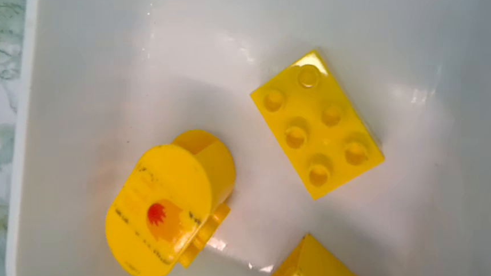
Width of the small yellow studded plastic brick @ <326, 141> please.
3.1 cm
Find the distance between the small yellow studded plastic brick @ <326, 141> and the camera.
15.1 cm
